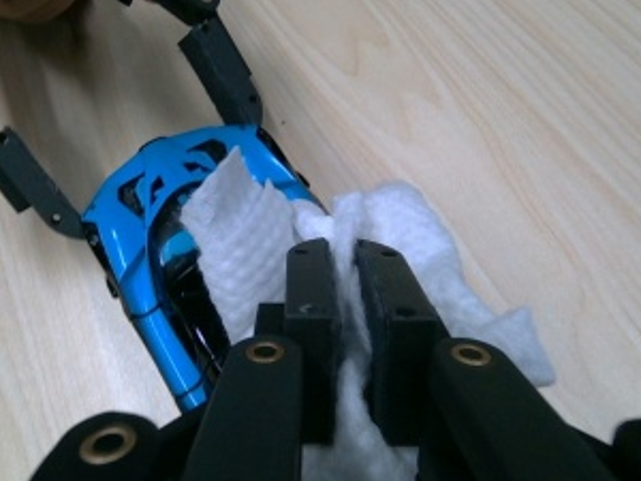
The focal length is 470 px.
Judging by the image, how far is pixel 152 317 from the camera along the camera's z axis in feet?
0.408

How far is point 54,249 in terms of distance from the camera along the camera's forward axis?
159 millimetres

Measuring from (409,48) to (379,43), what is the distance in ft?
0.044

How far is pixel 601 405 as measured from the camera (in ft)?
0.448

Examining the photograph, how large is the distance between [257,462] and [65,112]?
0.190m

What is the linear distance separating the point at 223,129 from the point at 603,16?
0.605ft

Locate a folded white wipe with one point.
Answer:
(419, 266)

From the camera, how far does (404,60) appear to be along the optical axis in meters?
0.204

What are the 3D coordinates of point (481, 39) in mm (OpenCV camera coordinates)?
(72, -89, 211)

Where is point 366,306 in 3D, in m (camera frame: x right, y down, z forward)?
(0.008, 0.012, 0.087)

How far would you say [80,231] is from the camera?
0.140 meters

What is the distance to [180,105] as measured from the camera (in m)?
0.191

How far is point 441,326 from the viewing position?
0.242ft

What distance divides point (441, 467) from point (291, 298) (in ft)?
0.109

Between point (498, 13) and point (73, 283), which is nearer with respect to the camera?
point (73, 283)

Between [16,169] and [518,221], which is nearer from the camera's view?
[16,169]

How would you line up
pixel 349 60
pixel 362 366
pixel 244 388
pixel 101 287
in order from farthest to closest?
1. pixel 349 60
2. pixel 101 287
3. pixel 362 366
4. pixel 244 388

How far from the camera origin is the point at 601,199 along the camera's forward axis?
17.0 cm
